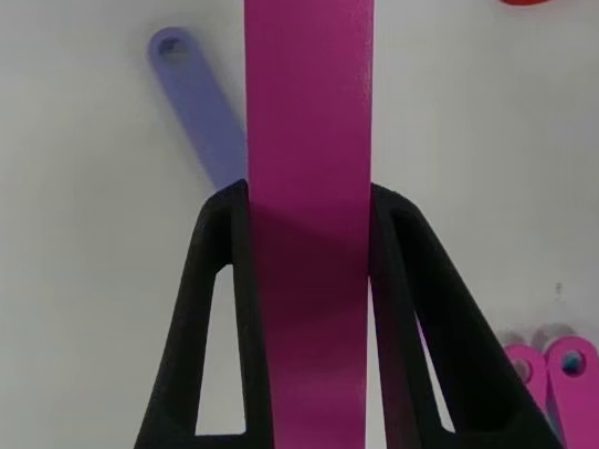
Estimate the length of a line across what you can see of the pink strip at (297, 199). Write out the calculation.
True size ~ 2.0 cm
Endpoints: (249, 199), (370, 201)
Apparent size = sqrt((370 - 249)**2 + (201 - 199)**2) = 121 px
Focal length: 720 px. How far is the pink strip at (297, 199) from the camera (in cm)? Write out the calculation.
Distance from the camera = focal length * true size / apparent size = 720 * 2.0 / 121 = 11.9 cm
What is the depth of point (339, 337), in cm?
12.2
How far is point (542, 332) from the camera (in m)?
0.26
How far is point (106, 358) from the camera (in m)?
0.24
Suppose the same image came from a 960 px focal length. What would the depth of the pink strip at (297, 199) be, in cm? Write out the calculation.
Distance from the camera = focal length * true size / apparent size = 960 * 2.0 / 121 = 15.9 cm
